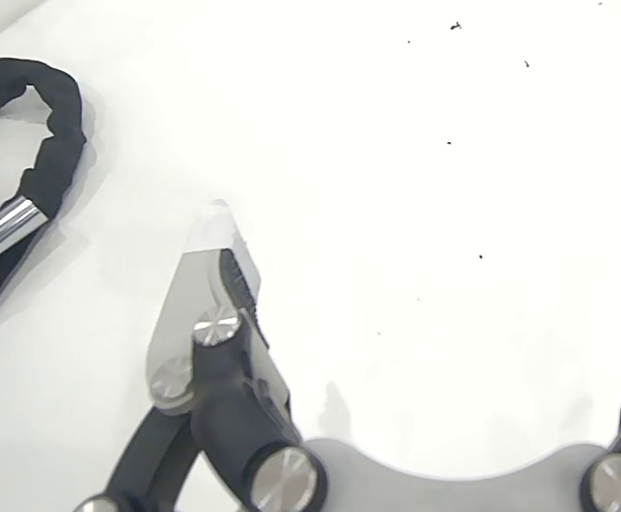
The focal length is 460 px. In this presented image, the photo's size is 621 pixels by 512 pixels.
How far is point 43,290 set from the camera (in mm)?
298

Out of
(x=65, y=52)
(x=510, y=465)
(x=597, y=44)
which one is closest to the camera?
(x=510, y=465)

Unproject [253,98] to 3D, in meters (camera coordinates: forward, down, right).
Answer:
(0.340, -0.113, -0.041)

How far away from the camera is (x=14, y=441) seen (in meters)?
0.265

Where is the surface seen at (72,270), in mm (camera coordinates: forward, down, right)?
(300, 7, -132)

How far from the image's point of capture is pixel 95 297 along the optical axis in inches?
11.47

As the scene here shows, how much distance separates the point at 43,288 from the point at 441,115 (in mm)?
265

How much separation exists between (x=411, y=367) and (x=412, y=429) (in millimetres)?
30

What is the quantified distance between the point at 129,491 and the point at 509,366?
0.201 meters

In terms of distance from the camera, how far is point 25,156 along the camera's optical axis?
13.40 inches

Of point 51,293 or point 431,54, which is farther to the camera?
point 431,54

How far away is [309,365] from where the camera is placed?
0.256 metres

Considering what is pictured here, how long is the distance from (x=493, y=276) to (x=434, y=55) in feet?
0.623

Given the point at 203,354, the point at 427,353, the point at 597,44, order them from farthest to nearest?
1. the point at 597,44
2. the point at 427,353
3. the point at 203,354

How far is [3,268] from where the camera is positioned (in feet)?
0.952

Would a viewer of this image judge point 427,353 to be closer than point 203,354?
No

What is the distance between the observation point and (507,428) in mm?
225

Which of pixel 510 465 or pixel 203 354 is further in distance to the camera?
pixel 510 465

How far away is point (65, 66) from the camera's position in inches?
14.86

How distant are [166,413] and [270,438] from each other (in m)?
0.024

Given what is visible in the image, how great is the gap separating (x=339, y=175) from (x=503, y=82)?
15.0 cm

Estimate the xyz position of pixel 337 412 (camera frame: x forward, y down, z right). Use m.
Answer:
(0.244, 0.078, 0.015)

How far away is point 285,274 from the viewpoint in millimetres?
279
